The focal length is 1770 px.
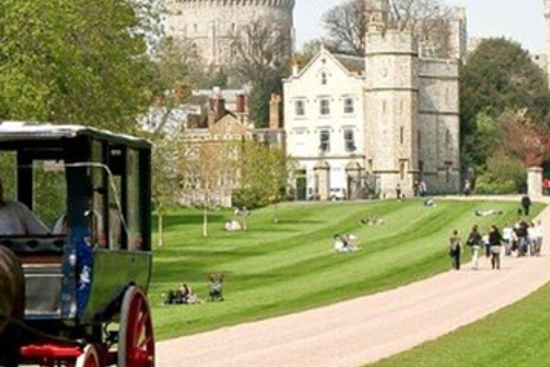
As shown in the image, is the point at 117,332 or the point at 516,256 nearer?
the point at 117,332

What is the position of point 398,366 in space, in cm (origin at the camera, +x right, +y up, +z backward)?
(178, -263, -2544)

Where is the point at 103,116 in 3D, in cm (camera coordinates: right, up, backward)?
(-585, 229, -6045)

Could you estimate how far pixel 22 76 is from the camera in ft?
171

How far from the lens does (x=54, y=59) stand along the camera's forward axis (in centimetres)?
5690

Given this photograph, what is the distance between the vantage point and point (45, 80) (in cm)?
5618

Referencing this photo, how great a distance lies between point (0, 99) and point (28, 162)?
34.3 meters

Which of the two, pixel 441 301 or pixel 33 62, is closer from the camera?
pixel 441 301

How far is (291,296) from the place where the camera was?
4988cm

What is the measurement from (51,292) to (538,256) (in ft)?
187

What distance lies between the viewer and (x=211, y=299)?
1926 inches

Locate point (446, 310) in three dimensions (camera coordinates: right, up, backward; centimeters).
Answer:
(408, -303, -4212)

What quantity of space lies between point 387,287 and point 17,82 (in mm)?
12959

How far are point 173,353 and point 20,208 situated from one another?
1183 cm

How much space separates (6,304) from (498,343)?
17.0 meters

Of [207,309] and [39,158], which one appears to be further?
[207,309]

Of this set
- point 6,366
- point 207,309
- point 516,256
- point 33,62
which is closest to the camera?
point 6,366

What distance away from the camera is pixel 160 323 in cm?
3861

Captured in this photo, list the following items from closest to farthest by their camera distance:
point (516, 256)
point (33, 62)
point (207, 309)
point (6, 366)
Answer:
point (6, 366), point (207, 309), point (33, 62), point (516, 256)

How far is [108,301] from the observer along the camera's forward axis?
16.9 meters

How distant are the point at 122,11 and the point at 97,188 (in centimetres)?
4819

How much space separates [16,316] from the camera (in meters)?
15.4

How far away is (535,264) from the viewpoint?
6645 centimetres
